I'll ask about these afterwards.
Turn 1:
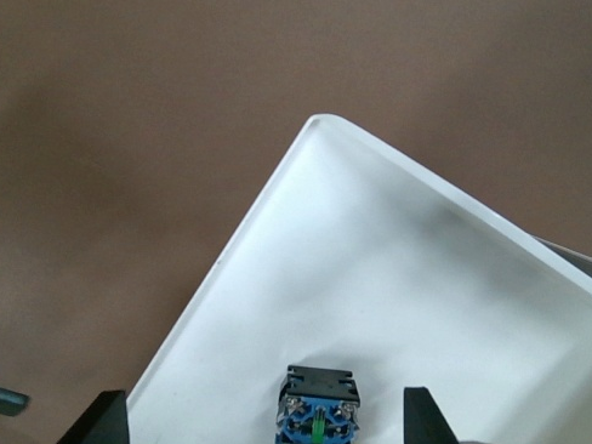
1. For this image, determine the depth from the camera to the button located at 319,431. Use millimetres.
204
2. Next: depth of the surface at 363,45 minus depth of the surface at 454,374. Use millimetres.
171
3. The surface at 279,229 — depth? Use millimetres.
213
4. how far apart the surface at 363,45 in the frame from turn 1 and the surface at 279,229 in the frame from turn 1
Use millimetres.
254
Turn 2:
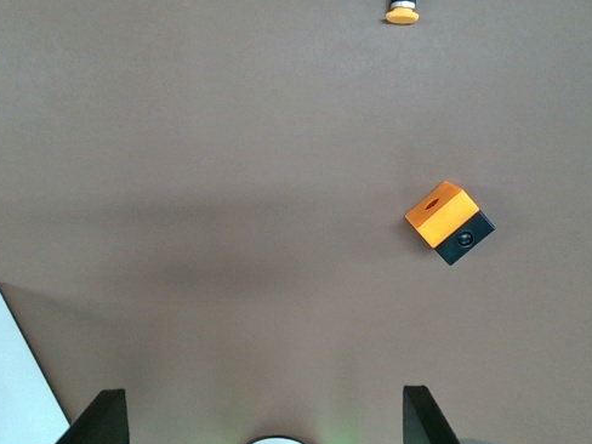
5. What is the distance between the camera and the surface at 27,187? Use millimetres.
637
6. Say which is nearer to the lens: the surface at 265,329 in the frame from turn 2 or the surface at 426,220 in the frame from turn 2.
surface at 426,220 in the frame from turn 2
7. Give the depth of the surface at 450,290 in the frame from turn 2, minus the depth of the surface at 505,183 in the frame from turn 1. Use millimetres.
228
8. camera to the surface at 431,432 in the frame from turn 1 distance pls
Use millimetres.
118
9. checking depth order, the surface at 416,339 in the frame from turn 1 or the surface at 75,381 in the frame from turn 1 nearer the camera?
surface at 416,339 in the frame from turn 1
